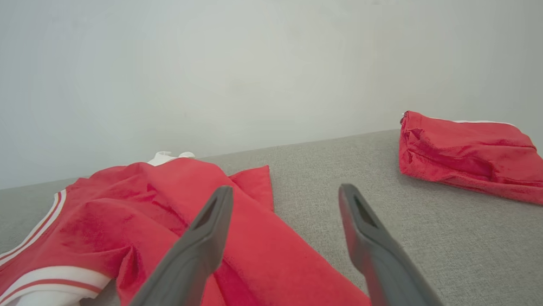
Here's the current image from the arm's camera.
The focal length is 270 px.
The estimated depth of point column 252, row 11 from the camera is 53.8 cm.
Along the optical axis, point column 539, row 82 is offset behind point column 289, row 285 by 38.3 cm.
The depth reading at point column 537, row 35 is 52.6 cm.
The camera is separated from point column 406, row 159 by 29.0 cm.
